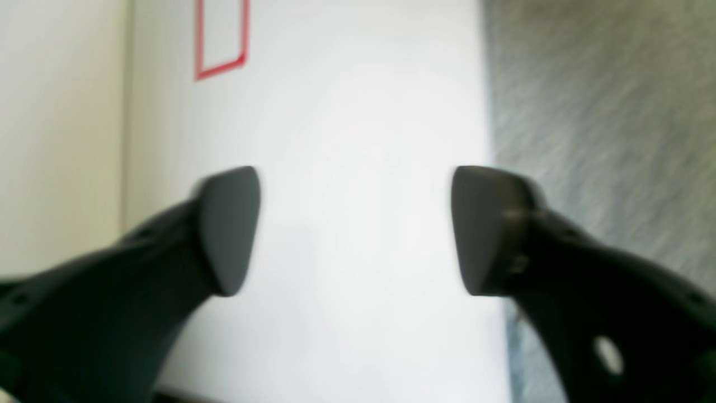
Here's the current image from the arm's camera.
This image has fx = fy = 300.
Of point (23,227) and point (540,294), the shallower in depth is point (540,294).
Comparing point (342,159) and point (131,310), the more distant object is point (342,159).
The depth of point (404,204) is 24.8 cm.
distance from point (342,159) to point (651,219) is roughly 22.1 cm
